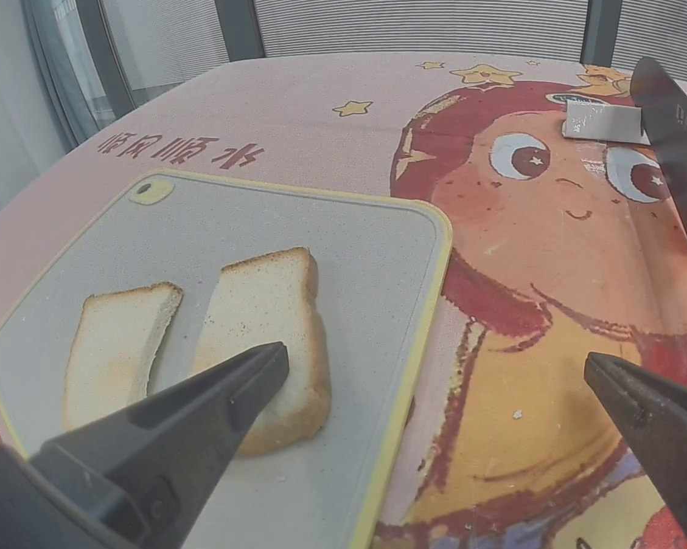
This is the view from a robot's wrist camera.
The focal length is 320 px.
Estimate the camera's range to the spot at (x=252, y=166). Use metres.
Somewhere near 0.227 metres.
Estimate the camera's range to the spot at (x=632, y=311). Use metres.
Somewhere near 0.092 metres.
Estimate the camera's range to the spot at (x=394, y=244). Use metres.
Somewhere near 0.144 metres.
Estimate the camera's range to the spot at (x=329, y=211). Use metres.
Somewhere near 0.170 metres.
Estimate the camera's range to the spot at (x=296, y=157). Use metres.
Somewhere near 0.223 metres.
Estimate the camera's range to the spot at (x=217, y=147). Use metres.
Somewhere near 0.267 metres.
